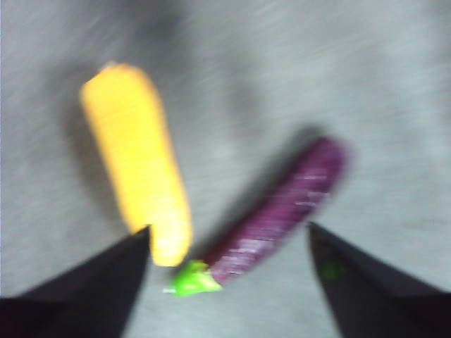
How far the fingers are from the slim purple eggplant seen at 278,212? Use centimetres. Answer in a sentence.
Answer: Distance is 10.7 centimeters.
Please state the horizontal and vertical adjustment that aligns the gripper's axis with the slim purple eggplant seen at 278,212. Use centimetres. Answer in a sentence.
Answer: The gripper should go 3.5 centimeters right and 4.0 centimeters down.
